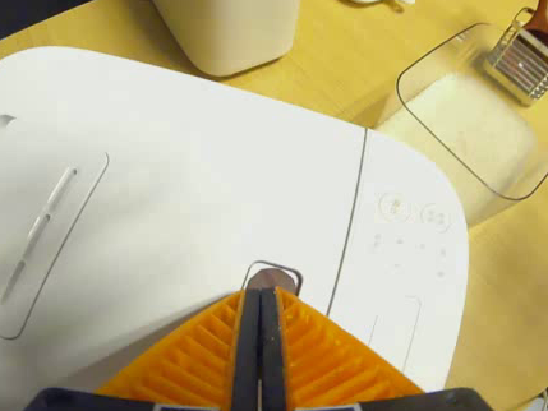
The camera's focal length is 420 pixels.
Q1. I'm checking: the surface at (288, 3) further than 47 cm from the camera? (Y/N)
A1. N.

